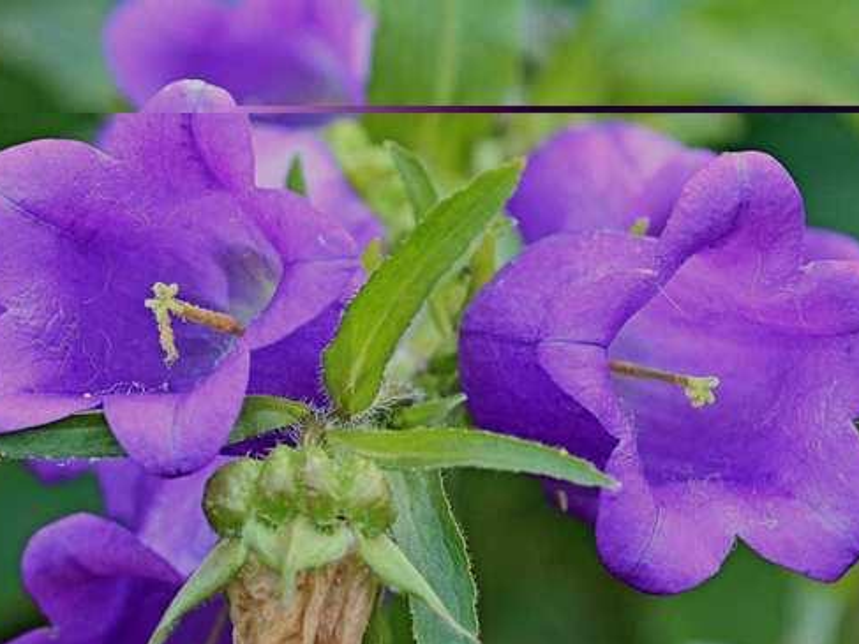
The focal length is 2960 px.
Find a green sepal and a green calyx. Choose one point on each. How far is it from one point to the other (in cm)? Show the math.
Green sepal: at (196, 593), depth ~ 31.9 cm
Green calyx: at (300, 493), depth ~ 32.3 cm
Difference across the image ~ 1.5 cm
Depth difference = 32.3 - 31.9 = 0.4 cm
Total distance = sqrt(difference across the image**2 + depth difference**2) = sqrt(1.5**2 + 0.4**2) = 1.6 cm
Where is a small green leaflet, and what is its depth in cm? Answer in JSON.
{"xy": [101, 438], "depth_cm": 32.8}
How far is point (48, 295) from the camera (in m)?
0.34
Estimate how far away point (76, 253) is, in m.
0.34
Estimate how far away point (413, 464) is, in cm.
32.8
